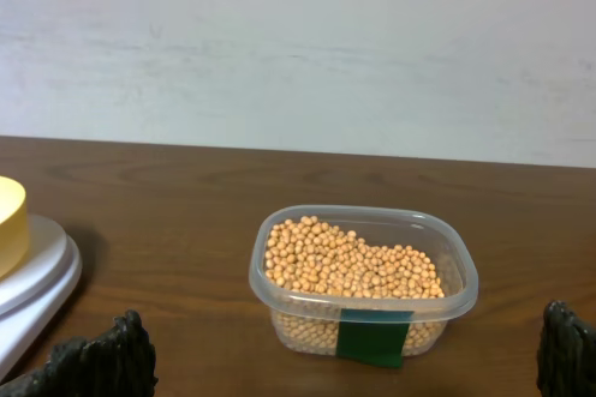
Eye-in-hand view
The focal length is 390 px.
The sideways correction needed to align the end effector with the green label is 22 millimeters to the right.
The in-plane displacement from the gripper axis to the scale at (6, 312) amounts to 235 millimeters to the left and 106 millimeters down.
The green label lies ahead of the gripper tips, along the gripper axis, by 140 millimeters.
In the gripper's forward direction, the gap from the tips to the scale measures 146 millimeters.
